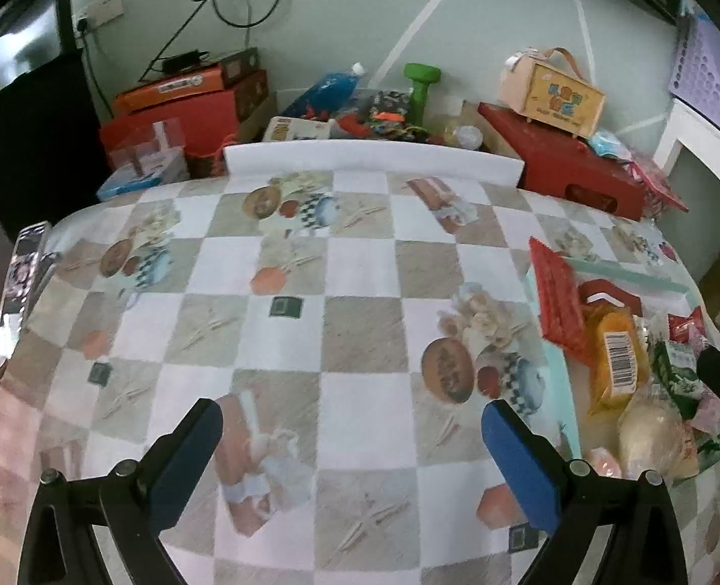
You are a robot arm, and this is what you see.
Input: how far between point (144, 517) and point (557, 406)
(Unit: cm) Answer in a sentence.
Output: The direct distance between point (144, 517) and point (557, 406) works out to 25.2 centimeters.
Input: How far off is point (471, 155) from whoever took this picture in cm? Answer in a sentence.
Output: The depth of point (471, 155) is 36.6 centimeters.
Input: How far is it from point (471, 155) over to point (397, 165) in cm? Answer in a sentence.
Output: distance from point (471, 155) to point (397, 165) is roughly 10.1 centimeters
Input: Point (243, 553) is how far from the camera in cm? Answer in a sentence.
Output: Point (243, 553) sits 12.5 centimeters from the camera.
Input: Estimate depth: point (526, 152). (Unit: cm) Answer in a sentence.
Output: The range from the camera to point (526, 152) is 40.9 centimeters.
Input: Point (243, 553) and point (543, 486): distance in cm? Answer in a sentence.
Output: Point (543, 486) lies at a distance from point (243, 553) of about 16.9 centimeters.
